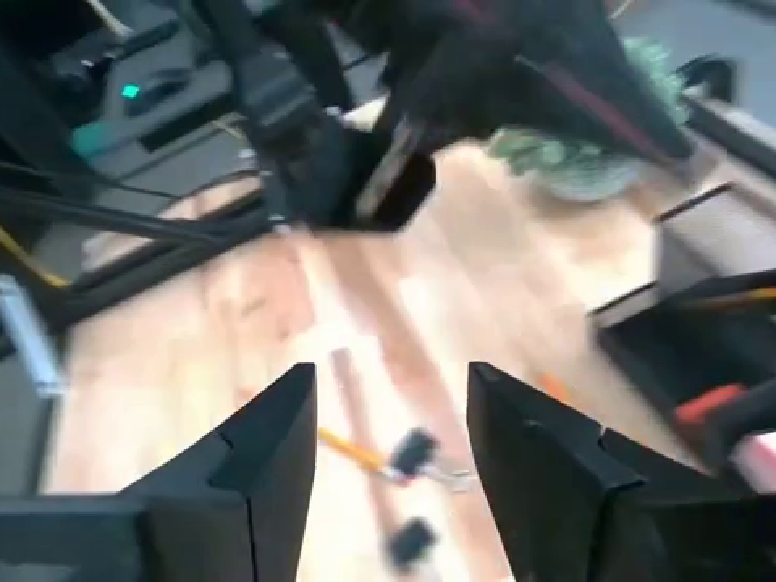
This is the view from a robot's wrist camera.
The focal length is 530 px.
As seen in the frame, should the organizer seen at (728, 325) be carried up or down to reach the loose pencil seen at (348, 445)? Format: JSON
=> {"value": "down"}
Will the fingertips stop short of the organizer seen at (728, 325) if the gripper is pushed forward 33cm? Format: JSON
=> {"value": false}
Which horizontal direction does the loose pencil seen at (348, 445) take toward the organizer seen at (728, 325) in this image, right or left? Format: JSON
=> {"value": "right"}
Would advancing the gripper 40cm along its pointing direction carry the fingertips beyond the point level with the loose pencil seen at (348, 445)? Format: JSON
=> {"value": true}
